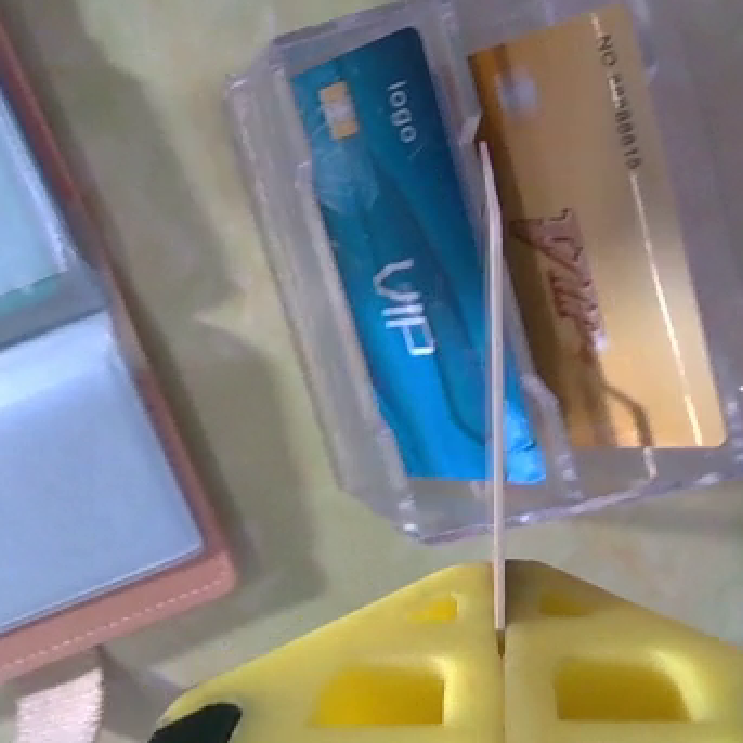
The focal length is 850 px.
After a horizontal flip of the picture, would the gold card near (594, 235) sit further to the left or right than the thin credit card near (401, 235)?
left
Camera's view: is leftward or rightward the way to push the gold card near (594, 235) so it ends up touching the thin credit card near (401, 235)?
leftward
